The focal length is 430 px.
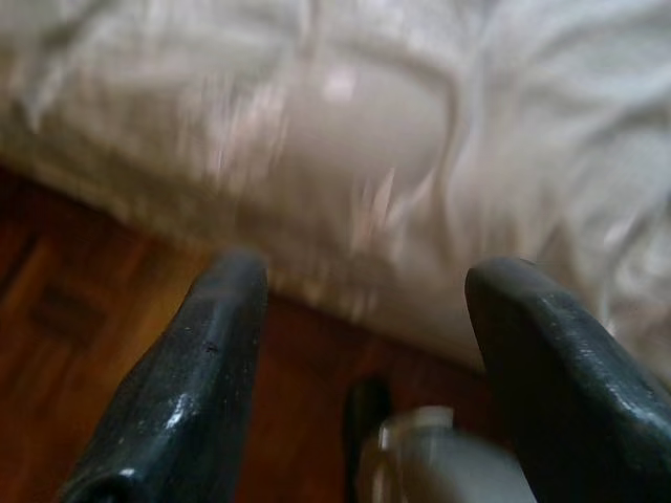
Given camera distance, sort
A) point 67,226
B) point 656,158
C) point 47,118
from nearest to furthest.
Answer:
point 656,158 → point 47,118 → point 67,226

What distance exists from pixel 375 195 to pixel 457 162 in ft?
0.199

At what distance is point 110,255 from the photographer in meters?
0.785

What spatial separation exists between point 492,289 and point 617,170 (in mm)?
256

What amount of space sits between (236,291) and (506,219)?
24.6 cm

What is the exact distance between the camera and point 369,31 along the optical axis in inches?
12.21

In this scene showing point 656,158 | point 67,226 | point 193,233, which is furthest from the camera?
point 67,226

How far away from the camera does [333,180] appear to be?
0.299 m

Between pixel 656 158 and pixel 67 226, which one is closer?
pixel 656 158

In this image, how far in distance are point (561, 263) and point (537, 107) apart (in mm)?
110

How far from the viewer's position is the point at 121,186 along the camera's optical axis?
394 millimetres

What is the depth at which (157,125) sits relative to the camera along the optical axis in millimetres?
317

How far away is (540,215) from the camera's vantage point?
10.97 inches

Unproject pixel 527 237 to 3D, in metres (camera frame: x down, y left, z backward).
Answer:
(-0.008, -0.129, -0.279)

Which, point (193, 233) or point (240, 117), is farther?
point (193, 233)

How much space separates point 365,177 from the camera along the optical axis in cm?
29.6

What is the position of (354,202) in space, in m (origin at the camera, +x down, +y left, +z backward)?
(-0.033, -0.015, -0.299)

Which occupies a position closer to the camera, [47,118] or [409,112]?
[409,112]

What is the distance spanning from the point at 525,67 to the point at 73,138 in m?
0.355

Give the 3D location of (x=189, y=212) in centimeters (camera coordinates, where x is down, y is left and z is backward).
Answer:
(-3.5, 13.3, -39.0)

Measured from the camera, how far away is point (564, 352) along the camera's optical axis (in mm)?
64

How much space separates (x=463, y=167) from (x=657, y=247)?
0.450ft

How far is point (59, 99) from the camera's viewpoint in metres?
0.329
